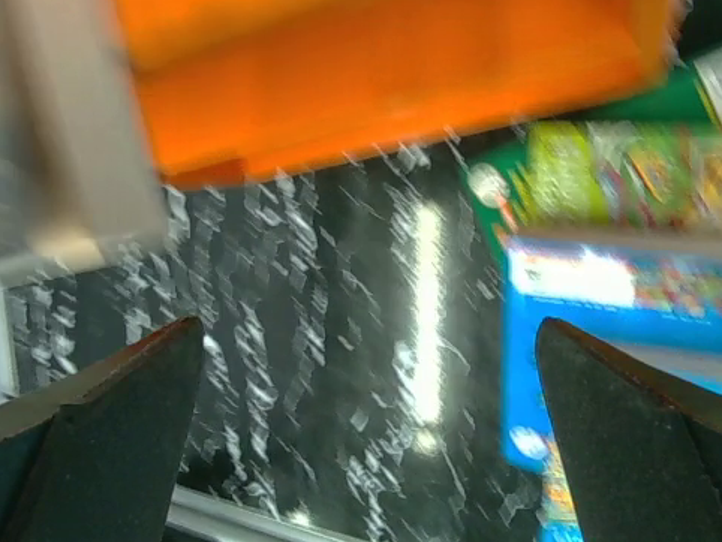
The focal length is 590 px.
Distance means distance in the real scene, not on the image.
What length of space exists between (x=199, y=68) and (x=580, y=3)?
0.619ft

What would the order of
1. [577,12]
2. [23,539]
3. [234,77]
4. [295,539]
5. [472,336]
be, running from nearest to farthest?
1. [23,539]
2. [577,12]
3. [234,77]
4. [472,336]
5. [295,539]

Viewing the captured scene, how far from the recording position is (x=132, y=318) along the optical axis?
2.097ft

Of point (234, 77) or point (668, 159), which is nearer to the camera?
point (234, 77)

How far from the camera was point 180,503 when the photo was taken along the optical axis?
659 mm

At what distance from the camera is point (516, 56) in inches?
9.36

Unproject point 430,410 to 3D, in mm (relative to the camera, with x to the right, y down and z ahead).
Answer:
(59, 119, 500)

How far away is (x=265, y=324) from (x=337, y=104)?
322mm

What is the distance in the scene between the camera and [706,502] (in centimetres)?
7.5

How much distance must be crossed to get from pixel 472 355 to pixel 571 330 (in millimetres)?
346

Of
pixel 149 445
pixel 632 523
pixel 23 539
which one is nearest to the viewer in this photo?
pixel 23 539

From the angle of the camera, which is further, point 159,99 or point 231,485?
point 231,485

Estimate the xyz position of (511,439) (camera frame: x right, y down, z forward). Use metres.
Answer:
(0.113, 0.126, 0.439)

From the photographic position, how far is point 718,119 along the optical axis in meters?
0.347

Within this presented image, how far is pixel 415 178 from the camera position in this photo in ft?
1.535

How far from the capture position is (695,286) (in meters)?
0.318

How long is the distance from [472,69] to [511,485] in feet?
1.176

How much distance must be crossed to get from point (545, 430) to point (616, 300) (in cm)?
12.4

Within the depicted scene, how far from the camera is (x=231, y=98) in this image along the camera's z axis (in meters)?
0.301

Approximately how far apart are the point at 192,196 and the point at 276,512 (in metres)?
0.327

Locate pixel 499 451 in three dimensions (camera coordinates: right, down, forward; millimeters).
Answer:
(113, 147, 479)

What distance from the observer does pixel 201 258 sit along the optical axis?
0.581 m
